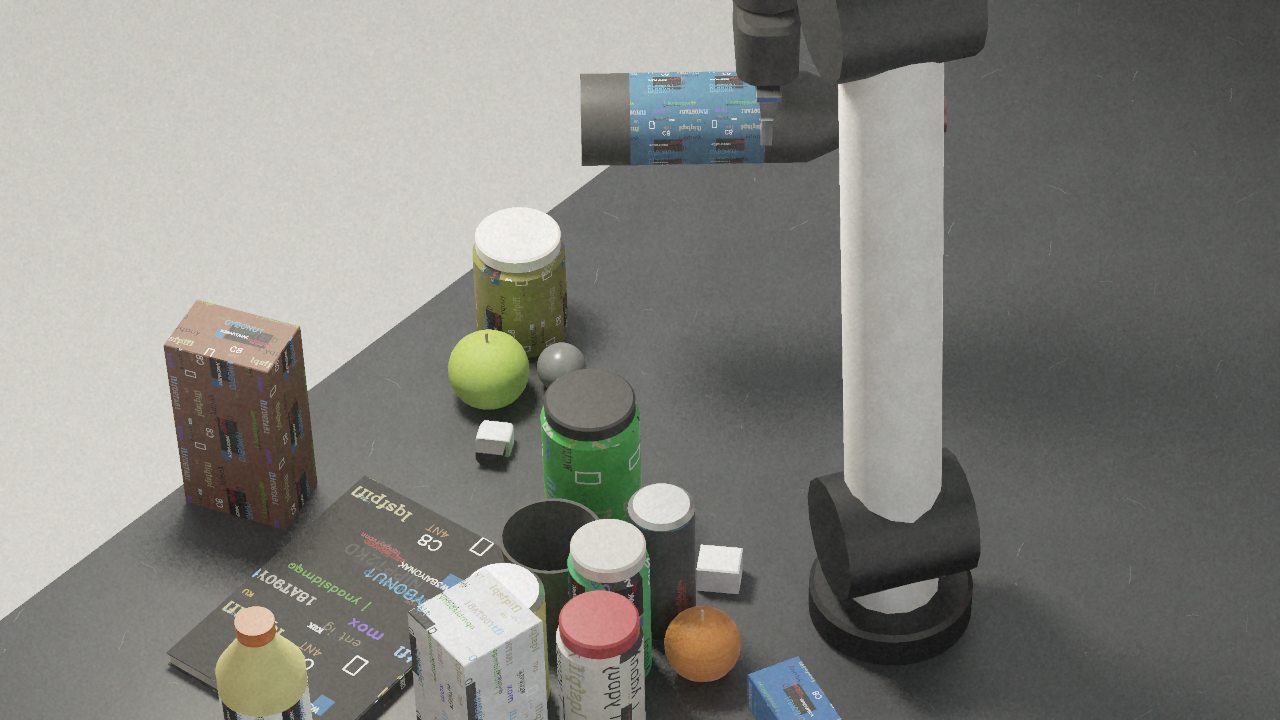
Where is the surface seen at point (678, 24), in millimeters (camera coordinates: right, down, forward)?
(49, -426, 4531)

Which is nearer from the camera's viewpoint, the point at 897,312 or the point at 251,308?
the point at 897,312

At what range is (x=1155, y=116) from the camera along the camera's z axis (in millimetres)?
3357

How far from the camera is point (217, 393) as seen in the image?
2.891 meters

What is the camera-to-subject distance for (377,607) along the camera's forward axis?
9.468 feet

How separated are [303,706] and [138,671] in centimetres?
21.1

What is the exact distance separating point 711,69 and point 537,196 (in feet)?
1.060

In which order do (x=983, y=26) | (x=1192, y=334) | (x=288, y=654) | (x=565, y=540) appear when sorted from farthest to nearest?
(x=1192, y=334) → (x=565, y=540) → (x=288, y=654) → (x=983, y=26)

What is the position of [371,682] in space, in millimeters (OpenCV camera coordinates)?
(-213, 256, 2826)

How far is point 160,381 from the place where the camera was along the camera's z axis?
4.055 meters

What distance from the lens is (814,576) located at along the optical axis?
2874 mm

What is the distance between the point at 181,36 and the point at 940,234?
207.9cm

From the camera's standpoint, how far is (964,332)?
3139mm

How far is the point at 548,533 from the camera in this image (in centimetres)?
289.3

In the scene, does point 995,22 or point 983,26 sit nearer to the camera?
point 983,26

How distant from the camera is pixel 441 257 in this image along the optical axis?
4.206 m

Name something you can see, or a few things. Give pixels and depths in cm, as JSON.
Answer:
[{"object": "box", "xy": [241, 413], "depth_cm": 289.6}, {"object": "bottle", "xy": [703, 119], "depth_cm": 290.4}]

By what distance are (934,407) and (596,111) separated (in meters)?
0.394
